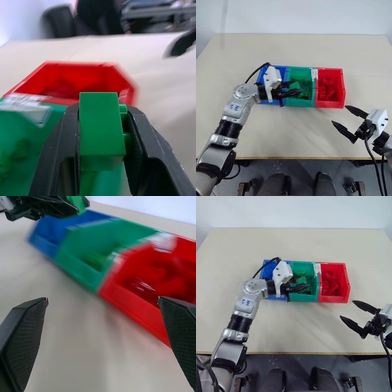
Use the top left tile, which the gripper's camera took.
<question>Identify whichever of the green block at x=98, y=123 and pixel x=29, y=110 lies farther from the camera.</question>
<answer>Looks like pixel x=29, y=110.</answer>
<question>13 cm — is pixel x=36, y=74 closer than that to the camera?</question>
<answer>no</answer>
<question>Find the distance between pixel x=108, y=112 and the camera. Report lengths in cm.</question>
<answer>The camera is 7.7 cm from pixel x=108, y=112.</answer>
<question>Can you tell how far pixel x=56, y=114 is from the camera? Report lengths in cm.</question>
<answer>Roughly 19.3 cm from the viewpoint.</answer>
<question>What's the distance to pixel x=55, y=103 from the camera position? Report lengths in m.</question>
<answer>Depth: 0.199 m.</answer>
